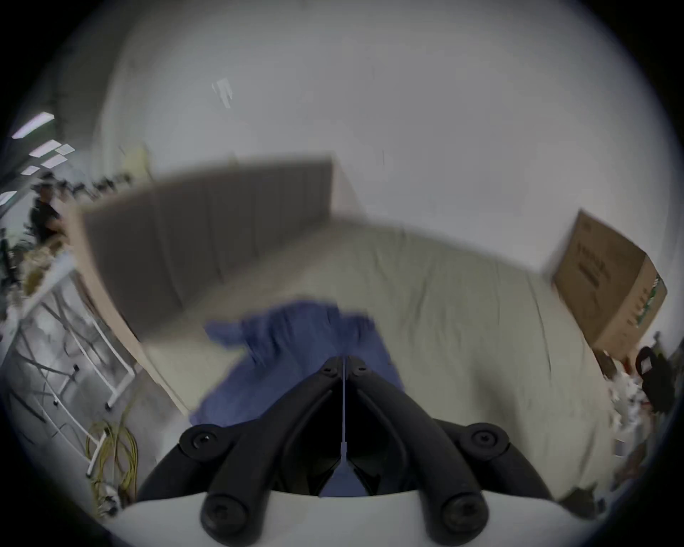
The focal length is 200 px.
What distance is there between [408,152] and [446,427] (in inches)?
44.91

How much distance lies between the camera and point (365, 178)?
1.067 meters

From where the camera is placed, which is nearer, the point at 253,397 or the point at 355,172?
the point at 253,397

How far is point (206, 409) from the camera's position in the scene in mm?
252

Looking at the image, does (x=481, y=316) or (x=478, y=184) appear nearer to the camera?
(x=481, y=316)

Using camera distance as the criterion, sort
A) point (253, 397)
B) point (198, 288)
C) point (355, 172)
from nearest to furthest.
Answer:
point (253, 397) < point (198, 288) < point (355, 172)

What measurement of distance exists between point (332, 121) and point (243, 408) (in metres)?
1.301

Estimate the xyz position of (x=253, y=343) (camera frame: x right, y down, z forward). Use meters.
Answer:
(-0.180, 0.140, 0.371)

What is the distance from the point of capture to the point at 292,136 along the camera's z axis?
1.068m

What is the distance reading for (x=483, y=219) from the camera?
91.5cm

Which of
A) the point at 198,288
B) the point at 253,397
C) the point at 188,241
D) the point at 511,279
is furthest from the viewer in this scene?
the point at 511,279

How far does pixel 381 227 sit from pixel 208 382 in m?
0.962

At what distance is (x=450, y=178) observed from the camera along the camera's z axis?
0.886 m

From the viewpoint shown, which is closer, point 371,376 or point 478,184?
point 371,376

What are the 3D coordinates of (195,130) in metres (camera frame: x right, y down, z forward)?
(-1.387, -1.362, 1.254)

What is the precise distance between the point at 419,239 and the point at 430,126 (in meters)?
0.606

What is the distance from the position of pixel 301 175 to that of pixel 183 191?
0.533 m

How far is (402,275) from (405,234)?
1.244ft

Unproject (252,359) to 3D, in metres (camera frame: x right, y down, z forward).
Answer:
(-0.176, 0.168, 0.351)

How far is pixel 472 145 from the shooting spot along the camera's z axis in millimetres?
748

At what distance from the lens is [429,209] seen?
1017 millimetres

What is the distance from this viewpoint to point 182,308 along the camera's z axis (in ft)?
1.431

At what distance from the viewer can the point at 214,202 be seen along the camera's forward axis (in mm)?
453
